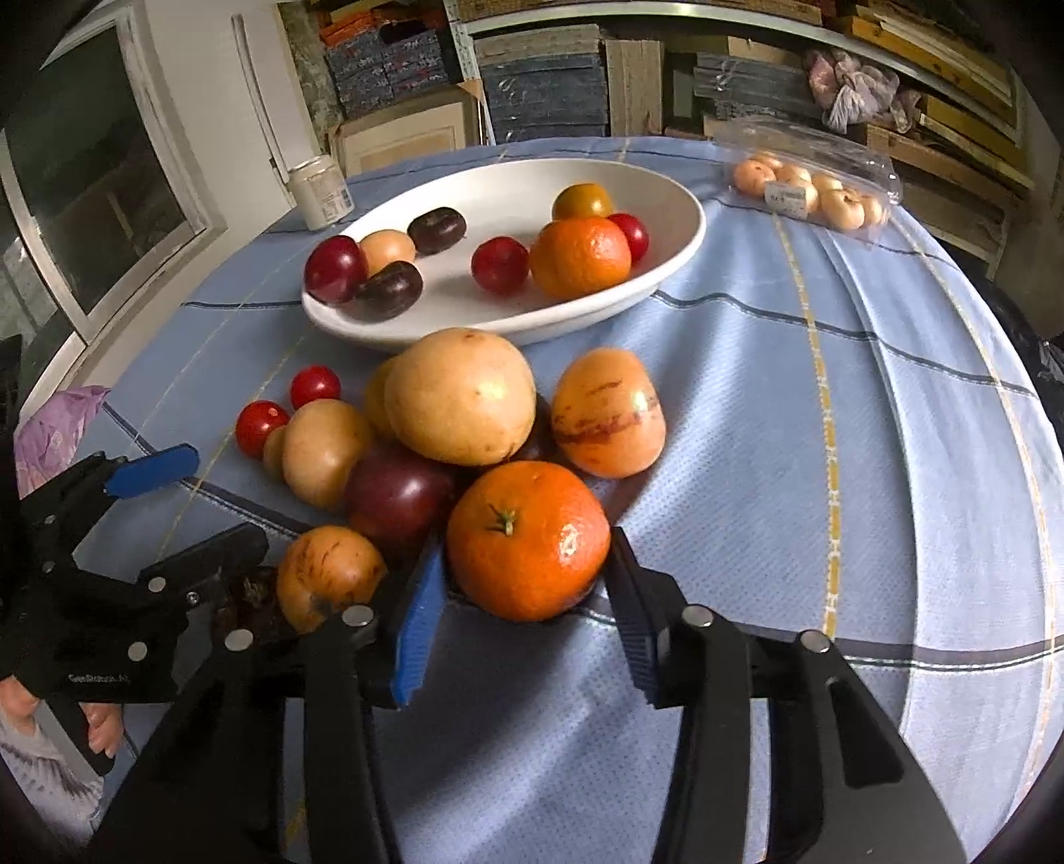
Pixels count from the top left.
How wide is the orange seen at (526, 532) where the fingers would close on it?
The width of the orange seen at (526, 532) is 4.4 cm.
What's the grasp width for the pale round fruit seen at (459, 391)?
The breadth of the pale round fruit seen at (459, 391) is about 4.5 cm.
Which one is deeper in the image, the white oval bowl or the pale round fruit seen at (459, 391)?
Seen from the camera, of the pale round fruit seen at (459, 391) and the white oval bowl the further one is the white oval bowl.
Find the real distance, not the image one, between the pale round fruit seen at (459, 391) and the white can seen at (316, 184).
distance from the pale round fruit seen at (459, 391) to the white can seen at (316, 184) is roughly 42.9 cm
